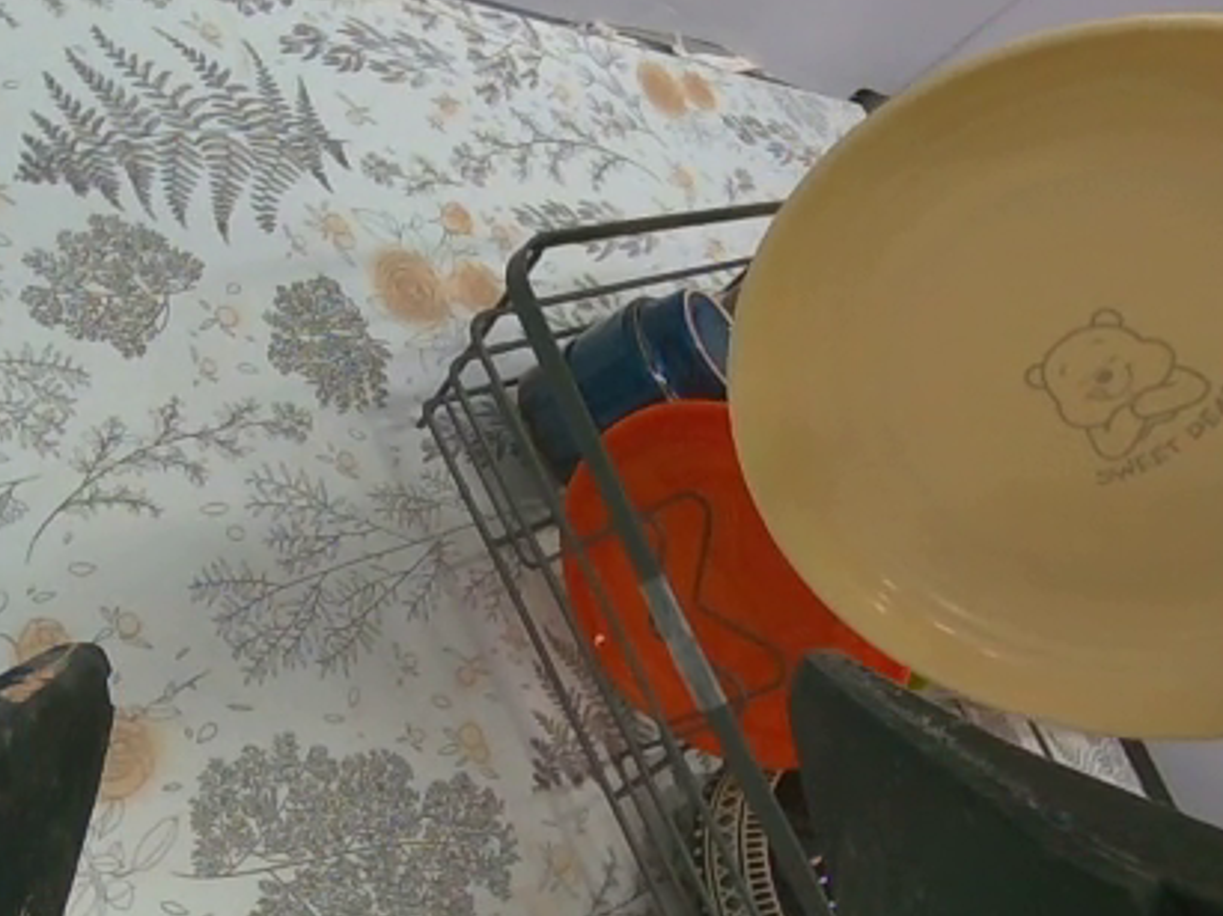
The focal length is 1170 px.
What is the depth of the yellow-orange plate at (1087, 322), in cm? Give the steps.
Physical span ≈ 18.6 cm
Edges: (1081, 31), (1081, 724)
Span in pixels = 724 - 31 = 693 px
Depth = focal length * physical span / span in pixels = 1170 * 18.6 / 693 = 31.4 cm
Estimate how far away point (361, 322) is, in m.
0.494
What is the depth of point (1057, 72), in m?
0.269
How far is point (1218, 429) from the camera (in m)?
0.302
